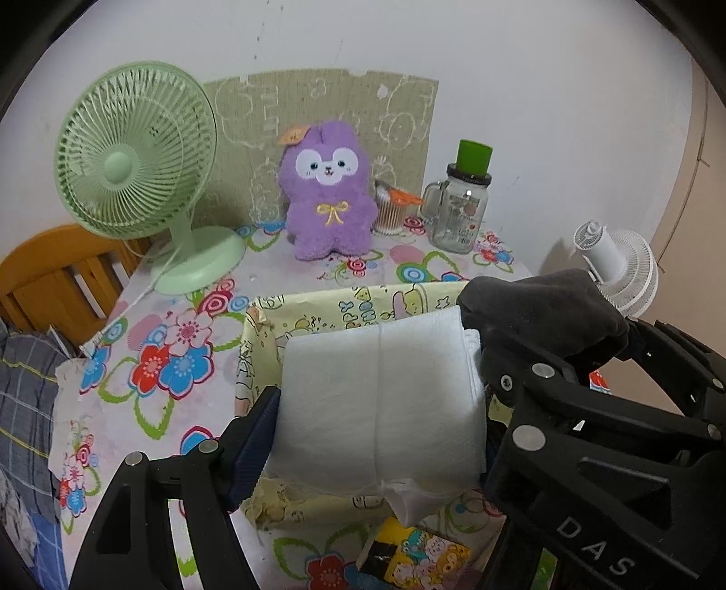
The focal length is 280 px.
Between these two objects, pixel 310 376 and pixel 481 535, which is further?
pixel 481 535

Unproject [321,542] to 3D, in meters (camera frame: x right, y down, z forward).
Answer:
(-0.035, 0.174, 0.163)

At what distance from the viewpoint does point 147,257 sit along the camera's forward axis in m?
0.400

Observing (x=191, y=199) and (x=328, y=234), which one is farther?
(x=328, y=234)

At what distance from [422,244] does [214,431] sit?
406mm

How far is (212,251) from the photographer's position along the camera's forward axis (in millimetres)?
376

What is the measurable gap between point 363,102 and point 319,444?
0.478 meters

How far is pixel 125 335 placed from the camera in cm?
27.5

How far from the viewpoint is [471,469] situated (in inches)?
2.77

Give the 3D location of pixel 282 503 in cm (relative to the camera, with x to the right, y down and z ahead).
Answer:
(-4.0, 9.0, 10.9)

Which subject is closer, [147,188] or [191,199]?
[147,188]

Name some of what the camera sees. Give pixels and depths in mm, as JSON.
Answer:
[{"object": "yellow cartoon-print fabric basket", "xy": [291, 318], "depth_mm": 214}, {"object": "small colourful box", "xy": [418, 554], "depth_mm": 140}, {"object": "folded white cloth", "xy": [381, 400], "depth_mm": 89}, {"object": "grey cloth", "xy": [540, 309], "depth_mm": 93}]

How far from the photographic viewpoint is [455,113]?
386 mm

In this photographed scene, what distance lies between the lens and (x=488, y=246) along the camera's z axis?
1.558ft

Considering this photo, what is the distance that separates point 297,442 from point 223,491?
0.037m

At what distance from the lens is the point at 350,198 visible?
0.368m

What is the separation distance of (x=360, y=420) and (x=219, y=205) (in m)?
0.501

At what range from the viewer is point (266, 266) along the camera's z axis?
390mm
